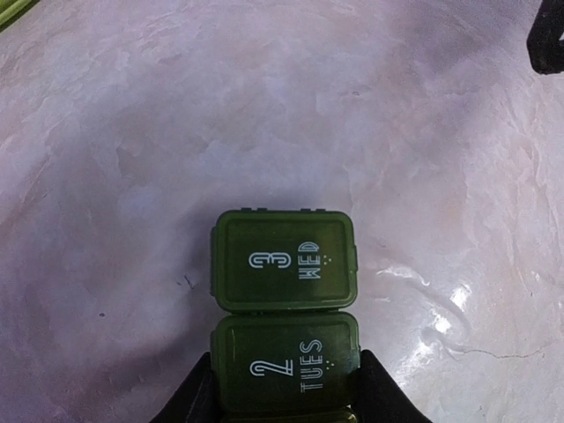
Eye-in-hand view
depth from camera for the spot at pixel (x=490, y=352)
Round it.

11 cm

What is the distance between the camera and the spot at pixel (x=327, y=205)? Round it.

12 cm

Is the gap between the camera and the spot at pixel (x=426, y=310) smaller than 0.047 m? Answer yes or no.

No

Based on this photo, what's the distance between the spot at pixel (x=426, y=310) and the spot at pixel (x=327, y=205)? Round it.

6 cm

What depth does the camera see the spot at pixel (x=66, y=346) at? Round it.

9 cm

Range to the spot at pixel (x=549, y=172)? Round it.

14 cm

